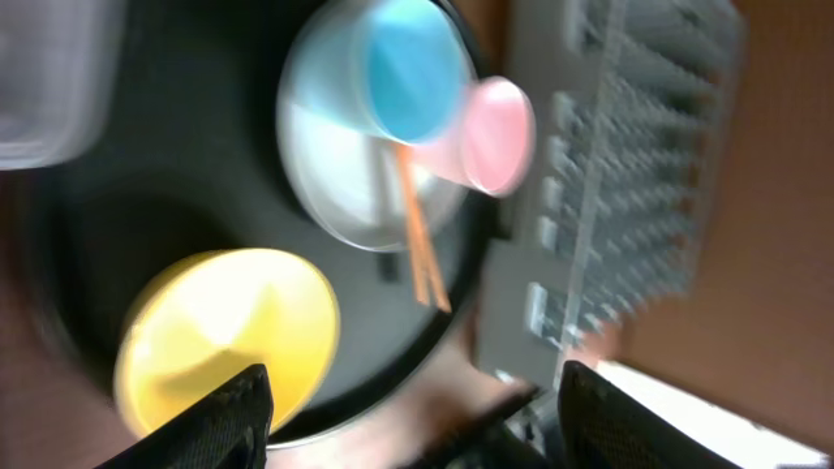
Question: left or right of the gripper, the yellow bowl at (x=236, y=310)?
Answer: left

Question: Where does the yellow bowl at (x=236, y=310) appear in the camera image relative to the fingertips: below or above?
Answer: above

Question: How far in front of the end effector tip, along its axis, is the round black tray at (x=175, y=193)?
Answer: 155 millimetres

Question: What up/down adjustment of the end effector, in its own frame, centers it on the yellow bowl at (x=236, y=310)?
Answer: 94 millimetres down

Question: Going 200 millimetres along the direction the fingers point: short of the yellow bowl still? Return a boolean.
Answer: false

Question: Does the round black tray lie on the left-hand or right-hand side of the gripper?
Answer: left

